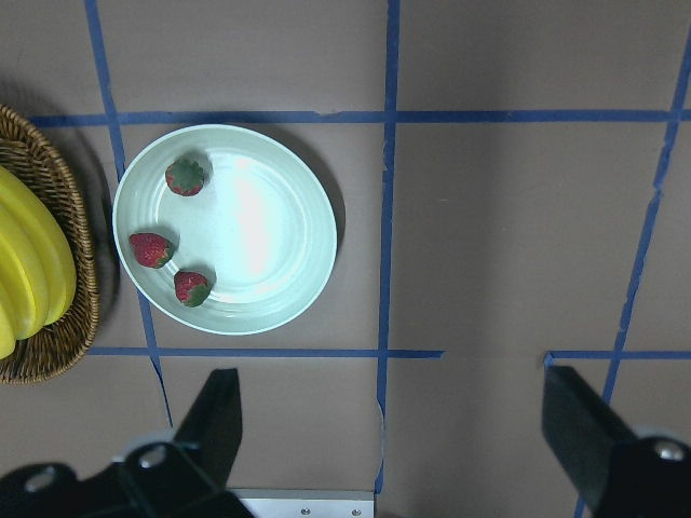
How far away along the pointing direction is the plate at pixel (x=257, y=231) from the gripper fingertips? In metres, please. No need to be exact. Something like 0.31 metres.
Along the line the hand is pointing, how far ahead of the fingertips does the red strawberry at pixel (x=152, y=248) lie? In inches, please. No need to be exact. That'd be 11 inches.
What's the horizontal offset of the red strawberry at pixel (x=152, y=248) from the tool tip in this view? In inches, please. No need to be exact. 8 inches left, more or less.
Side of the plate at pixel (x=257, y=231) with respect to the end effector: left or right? The plate at pixel (x=257, y=231)? left.
